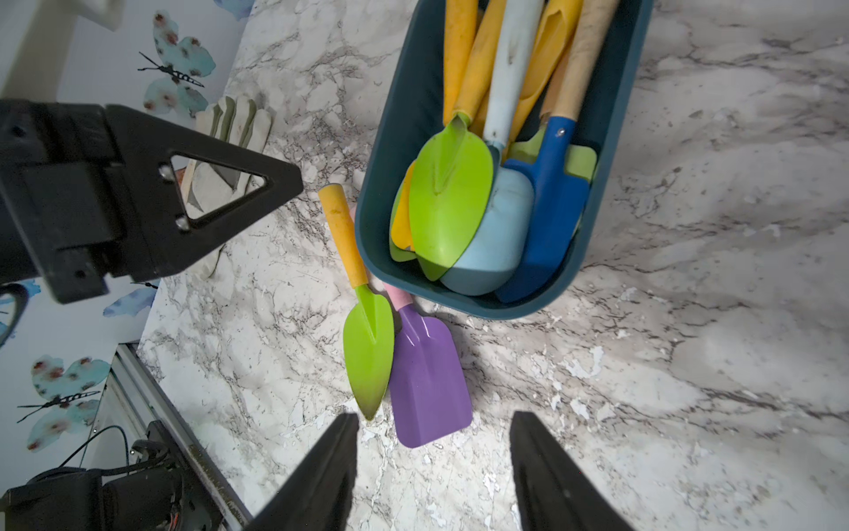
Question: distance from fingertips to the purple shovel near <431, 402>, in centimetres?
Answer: 15.3cm

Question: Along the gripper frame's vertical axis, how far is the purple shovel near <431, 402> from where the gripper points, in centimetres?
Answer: down by 11.2cm

